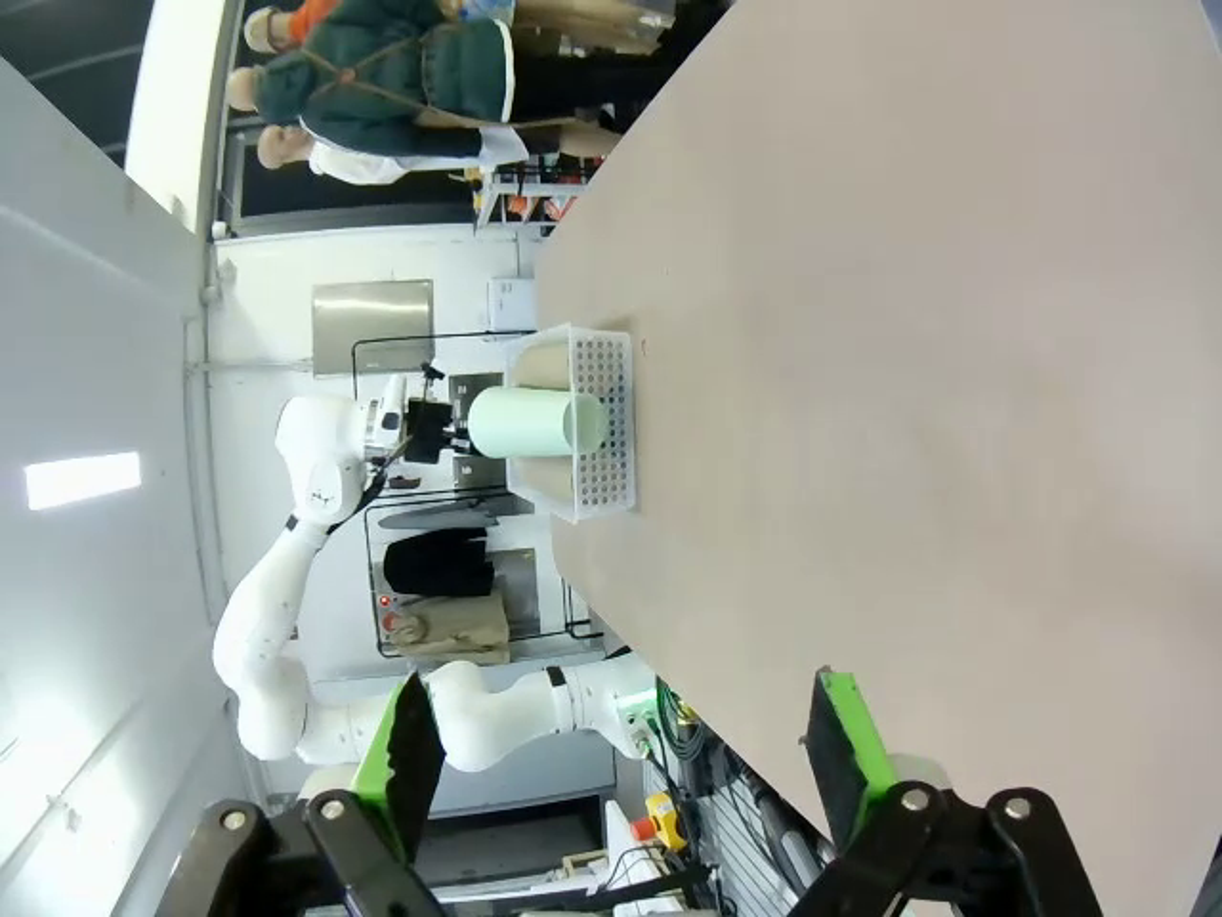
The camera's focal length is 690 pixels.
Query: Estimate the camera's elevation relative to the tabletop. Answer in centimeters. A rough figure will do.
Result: 24 cm
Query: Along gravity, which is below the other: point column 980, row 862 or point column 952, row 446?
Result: point column 952, row 446
